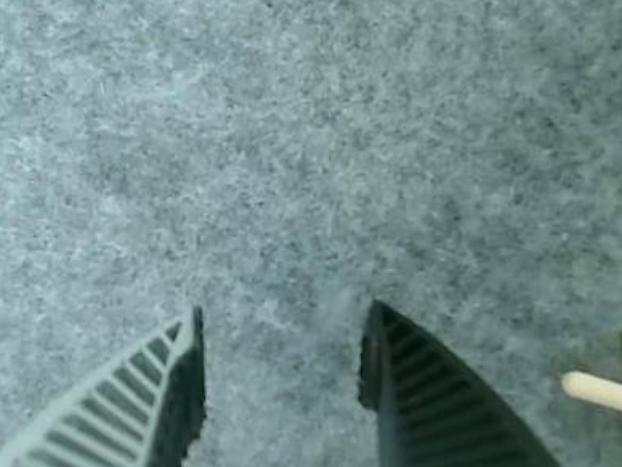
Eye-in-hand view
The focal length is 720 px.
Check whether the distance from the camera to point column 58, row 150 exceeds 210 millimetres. no
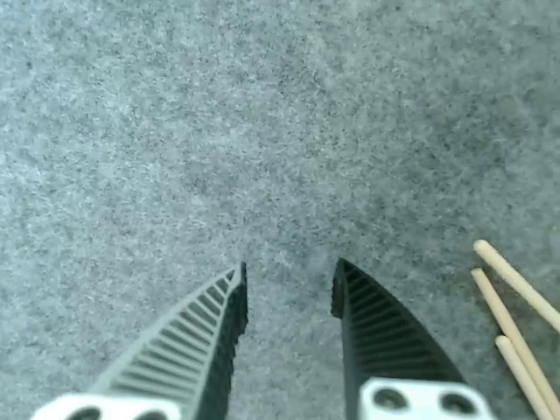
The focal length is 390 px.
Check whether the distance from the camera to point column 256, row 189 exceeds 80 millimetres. yes
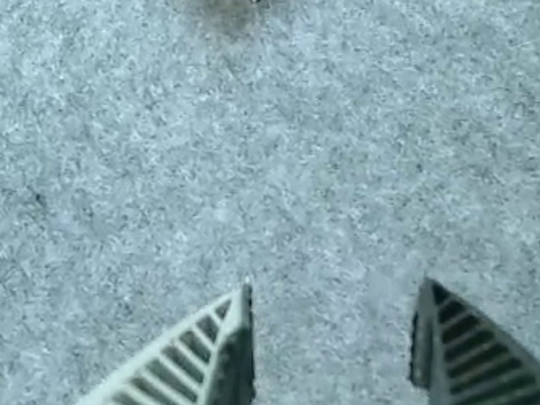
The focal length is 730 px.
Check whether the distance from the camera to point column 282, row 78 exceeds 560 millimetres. no
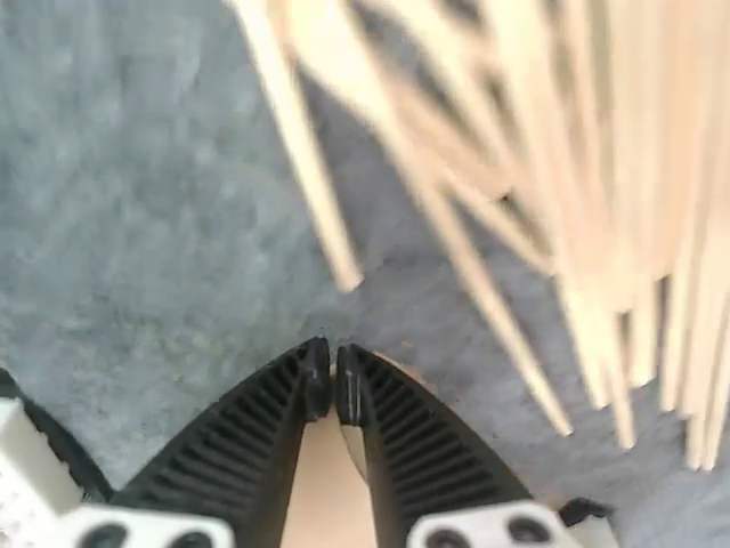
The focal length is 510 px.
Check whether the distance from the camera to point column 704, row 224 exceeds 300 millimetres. no
